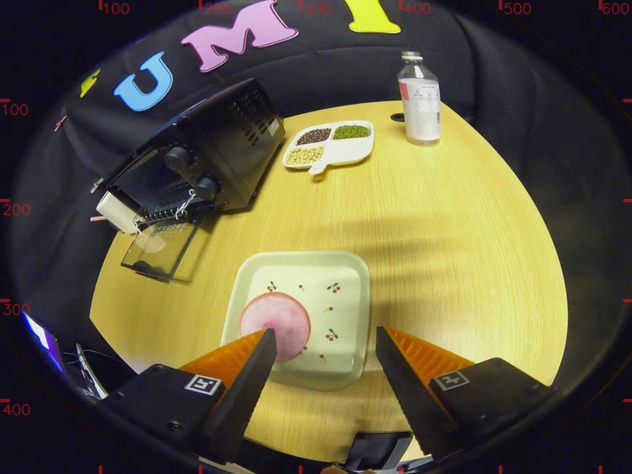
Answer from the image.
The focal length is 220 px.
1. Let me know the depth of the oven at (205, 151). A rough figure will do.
Looking through the camera, the oven at (205, 151) is about 225mm away.
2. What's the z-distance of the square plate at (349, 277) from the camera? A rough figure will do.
As far as I can tell, the square plate at (349, 277) is 214mm from the camera.
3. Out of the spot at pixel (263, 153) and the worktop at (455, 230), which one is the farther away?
Comparing how far the spot at pixel (263, 153) and the worktop at (455, 230) are from the camera, the farther is the spot at pixel (263, 153).
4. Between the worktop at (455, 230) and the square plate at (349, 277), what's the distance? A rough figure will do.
The distance from the worktop at (455, 230) to the square plate at (349, 277) is 132mm.
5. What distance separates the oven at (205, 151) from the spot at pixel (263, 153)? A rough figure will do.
Taking depth into account, the oven at (205, 151) and the spot at pixel (263, 153) are 140mm apart.
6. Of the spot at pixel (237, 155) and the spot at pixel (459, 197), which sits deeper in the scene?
Of the spot at pixel (237, 155) and the spot at pixel (459, 197), the camera is farther from the spot at pixel (237, 155).
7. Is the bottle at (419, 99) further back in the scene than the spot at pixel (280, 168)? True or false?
false
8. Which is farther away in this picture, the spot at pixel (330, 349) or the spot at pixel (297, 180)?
Of the two, the spot at pixel (330, 349) and the spot at pixel (297, 180), the farther is the spot at pixel (297, 180).
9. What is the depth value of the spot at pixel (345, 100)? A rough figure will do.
Measured from the camera, the spot at pixel (345, 100) is 568mm away.
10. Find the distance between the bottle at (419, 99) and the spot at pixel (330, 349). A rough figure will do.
The estimated distance from the spot at pixel (330, 349) to the bottle at (419, 99) is 385mm.
